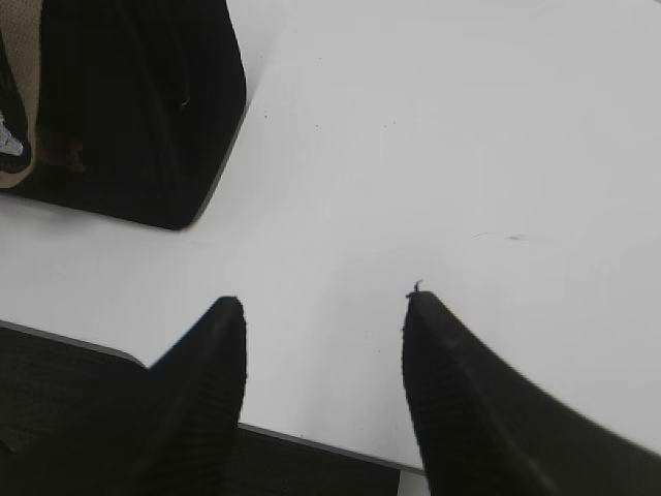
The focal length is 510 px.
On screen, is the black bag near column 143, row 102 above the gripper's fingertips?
yes
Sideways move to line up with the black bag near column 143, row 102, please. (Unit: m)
0.109 to the left
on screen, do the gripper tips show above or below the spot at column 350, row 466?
above
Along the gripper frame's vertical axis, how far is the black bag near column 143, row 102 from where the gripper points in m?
0.014 up
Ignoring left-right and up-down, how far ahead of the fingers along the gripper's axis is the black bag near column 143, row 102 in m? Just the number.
0.221
